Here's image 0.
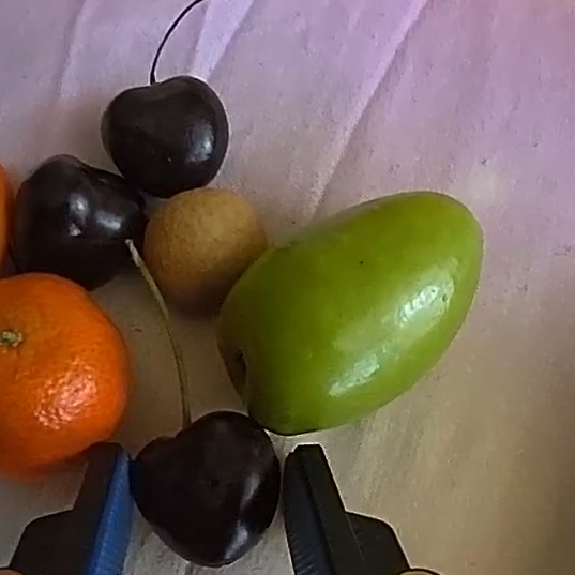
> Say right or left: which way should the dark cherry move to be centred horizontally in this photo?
right
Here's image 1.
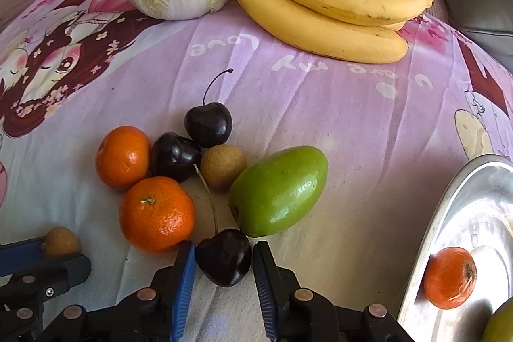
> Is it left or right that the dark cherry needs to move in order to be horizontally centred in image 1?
right
